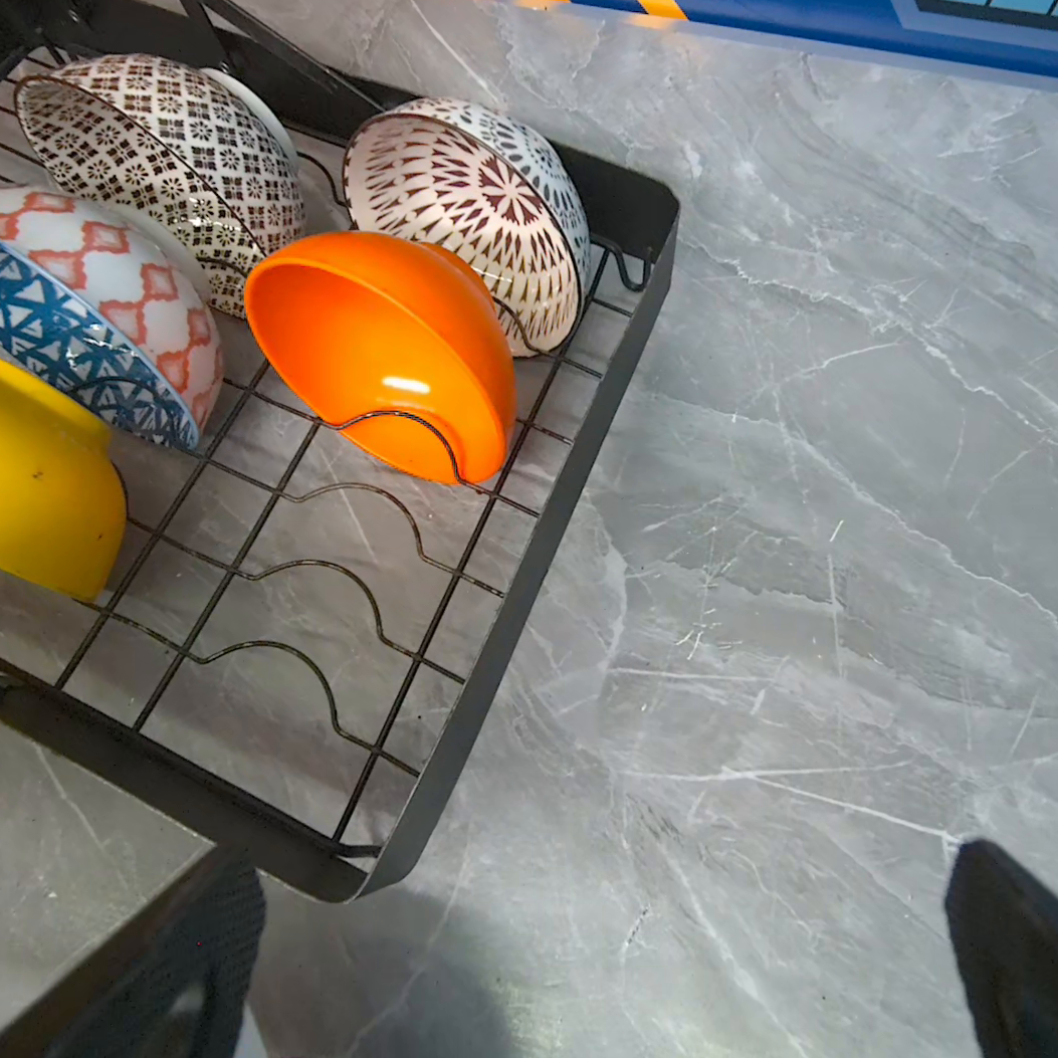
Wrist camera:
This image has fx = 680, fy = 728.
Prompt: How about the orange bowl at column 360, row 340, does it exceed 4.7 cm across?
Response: yes

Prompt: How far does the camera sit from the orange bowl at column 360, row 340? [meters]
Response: approx. 0.288 m

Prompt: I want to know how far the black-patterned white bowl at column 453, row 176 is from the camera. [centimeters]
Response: approx. 26.0 cm

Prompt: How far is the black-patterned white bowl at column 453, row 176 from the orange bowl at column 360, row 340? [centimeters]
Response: approx. 7.6 cm

